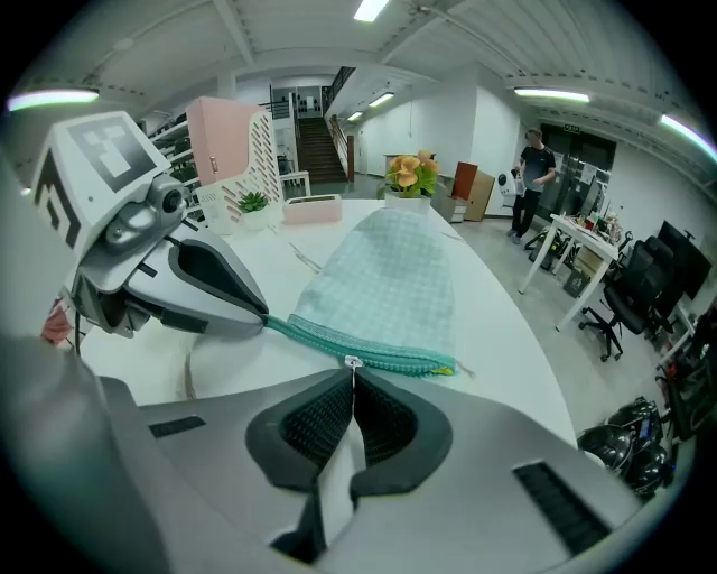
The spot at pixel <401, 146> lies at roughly 334.7 centimetres from the camera.
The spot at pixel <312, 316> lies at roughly 13.3 centimetres from the camera.
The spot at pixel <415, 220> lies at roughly 17.8 centimetres from the camera.
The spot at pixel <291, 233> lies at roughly 33.2 centimetres from the camera.
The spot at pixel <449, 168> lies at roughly 252.8 centimetres from the camera.
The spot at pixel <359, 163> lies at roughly 465.9 centimetres from the camera.
